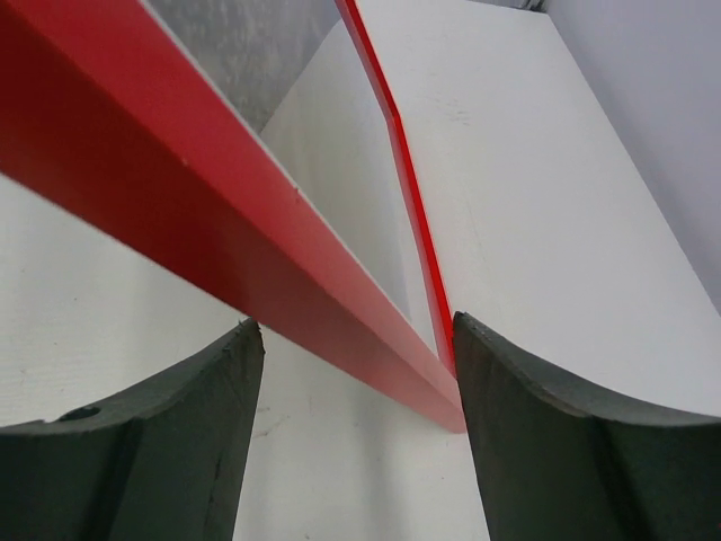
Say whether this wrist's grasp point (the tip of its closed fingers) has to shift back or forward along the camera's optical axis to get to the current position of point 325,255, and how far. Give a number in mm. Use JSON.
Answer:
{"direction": "back", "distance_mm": 40}

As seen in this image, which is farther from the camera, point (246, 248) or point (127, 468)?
point (246, 248)

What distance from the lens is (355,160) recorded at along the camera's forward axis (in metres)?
0.44

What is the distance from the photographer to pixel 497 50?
24.08 inches

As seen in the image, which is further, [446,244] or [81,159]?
[446,244]

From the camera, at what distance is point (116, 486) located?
2.37 inches

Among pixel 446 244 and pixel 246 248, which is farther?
pixel 446 244

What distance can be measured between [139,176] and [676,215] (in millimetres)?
591

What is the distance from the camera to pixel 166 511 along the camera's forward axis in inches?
2.96

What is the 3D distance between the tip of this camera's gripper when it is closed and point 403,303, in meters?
0.23

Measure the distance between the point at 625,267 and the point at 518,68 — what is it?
31.9 centimetres

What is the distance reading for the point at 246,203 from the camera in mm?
80

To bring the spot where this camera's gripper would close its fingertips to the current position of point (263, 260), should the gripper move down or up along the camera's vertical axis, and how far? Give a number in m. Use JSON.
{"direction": "up", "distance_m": 0.021}

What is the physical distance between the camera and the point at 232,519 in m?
0.11

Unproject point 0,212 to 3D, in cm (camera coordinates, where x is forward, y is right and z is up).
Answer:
(33.5, -27.8, 4.9)

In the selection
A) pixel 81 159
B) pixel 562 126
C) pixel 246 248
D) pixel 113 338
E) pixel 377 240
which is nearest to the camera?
pixel 81 159

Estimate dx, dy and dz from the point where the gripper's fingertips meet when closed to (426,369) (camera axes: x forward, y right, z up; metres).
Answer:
(0.051, 0.031, -0.025)

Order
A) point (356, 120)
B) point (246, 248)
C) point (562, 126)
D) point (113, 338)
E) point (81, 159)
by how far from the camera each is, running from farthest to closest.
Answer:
point (562, 126) → point (356, 120) → point (113, 338) → point (246, 248) → point (81, 159)

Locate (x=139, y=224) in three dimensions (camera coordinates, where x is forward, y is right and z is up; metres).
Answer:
(0.074, -0.038, 0.009)

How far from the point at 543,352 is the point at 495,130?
0.27m

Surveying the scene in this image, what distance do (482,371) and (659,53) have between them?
60.4 cm

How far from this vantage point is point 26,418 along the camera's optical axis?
27.1cm

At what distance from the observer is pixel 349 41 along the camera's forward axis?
54.1cm

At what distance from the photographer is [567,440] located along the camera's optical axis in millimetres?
67

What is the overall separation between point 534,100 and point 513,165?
0.14 meters

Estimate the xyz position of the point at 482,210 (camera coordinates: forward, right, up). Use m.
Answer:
(0.448, 0.124, 0.068)

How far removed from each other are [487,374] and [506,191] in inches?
15.76
